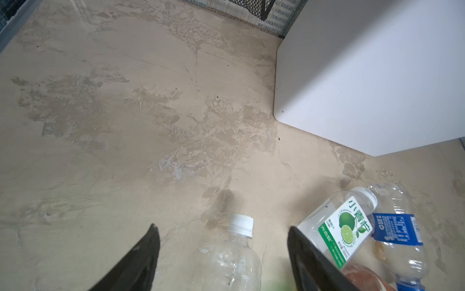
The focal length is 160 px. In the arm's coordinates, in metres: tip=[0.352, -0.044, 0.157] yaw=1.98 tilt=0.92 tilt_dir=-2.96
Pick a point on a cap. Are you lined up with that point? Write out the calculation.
Cap: at (241, 222)
Spot straight below the gripper: (191, 226)
Gap right in the image ≈ 0.053 m
Gap up in the image ≈ 0.004 m
Image right, in the arm's axes = (cos(yaw), sin(yaw)) = (cos(1.98), sin(1.98)) = (-0.398, 0.917)
Image up, in the arm's axes = (-sin(yaw), cos(yaw)) = (-0.917, -0.398)
Move = gap right × image right + gap up × image up = 0.053 × (-0.398, 0.917) + 0.004 × (-0.917, -0.398) = (-0.025, 0.047) m
New position = tip + move = (0.352, -0.044) + (-0.025, 0.047) = (0.327, 0.003) m
Length of the move = √((-0.025)² + 0.047²) = 0.053 m
Lined up (within 0.02 m)? 0.053 ≥ 0.02, so no
